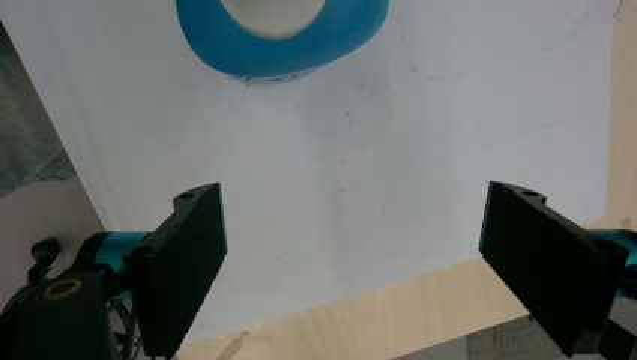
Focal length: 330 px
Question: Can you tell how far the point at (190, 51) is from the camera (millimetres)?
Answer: 265 millimetres

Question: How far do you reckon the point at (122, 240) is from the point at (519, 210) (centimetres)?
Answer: 9.8 centimetres

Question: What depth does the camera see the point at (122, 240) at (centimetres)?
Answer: 7.4 centimetres

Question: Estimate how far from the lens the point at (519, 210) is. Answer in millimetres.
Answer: 86 millimetres

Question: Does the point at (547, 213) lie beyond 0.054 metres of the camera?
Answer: yes

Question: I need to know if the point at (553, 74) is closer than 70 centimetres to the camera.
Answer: yes

